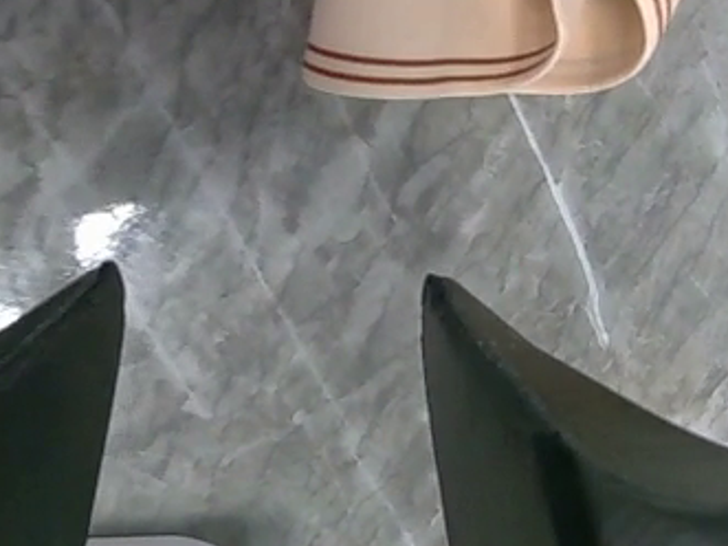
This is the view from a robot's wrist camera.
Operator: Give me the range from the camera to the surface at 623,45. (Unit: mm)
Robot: 191 millimetres.
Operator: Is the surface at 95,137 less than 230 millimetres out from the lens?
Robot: Yep.
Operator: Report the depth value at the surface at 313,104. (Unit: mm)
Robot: 193 millimetres.
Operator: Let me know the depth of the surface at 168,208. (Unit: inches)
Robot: 7.4 inches.
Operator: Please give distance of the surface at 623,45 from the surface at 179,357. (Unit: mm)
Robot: 125 millimetres.
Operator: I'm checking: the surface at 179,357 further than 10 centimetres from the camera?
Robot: Yep.
